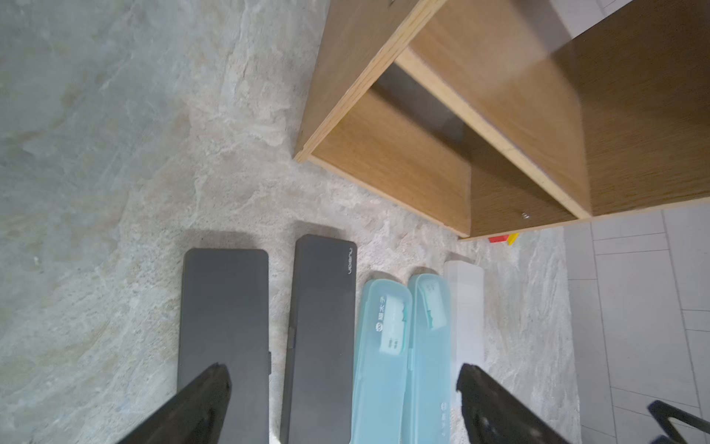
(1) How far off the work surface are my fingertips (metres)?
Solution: 0.174m
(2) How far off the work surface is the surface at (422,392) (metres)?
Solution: 0.015m
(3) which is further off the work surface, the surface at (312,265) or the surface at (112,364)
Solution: The surface at (312,265)
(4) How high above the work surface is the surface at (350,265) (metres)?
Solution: 0.024m
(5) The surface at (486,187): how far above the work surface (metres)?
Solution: 0.052m
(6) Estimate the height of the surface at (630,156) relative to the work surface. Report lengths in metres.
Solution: 0.207m
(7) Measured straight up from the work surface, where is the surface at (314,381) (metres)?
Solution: 0.023m
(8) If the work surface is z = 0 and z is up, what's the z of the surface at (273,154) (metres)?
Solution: 0.000m
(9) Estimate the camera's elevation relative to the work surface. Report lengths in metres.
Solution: 0.261m
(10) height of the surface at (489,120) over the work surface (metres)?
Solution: 0.171m
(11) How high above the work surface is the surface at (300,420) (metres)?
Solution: 0.023m
